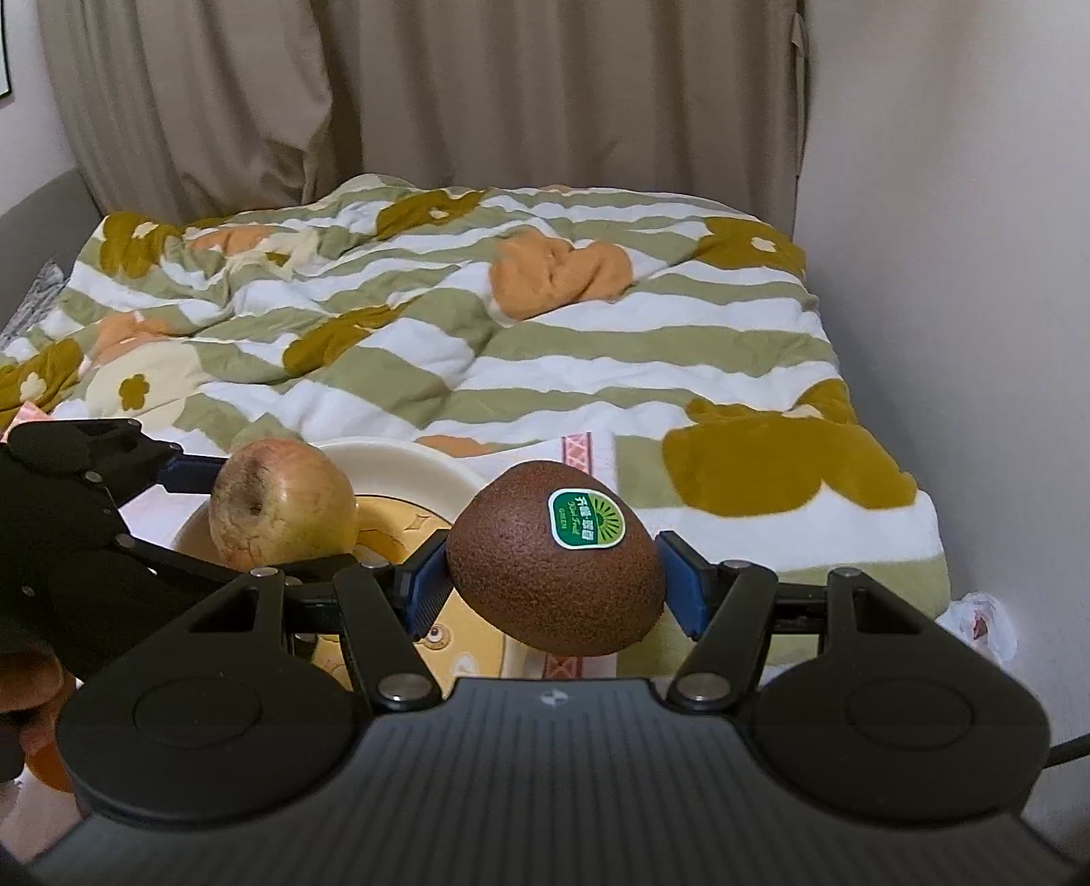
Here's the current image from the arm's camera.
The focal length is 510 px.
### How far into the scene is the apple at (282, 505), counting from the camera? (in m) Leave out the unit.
0.191

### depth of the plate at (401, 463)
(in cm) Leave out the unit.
25.4

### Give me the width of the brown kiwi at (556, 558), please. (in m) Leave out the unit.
0.056

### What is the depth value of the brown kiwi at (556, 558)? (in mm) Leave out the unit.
114

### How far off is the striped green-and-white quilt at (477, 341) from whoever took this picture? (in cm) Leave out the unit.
67.9

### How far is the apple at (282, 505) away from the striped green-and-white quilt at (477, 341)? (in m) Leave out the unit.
0.509

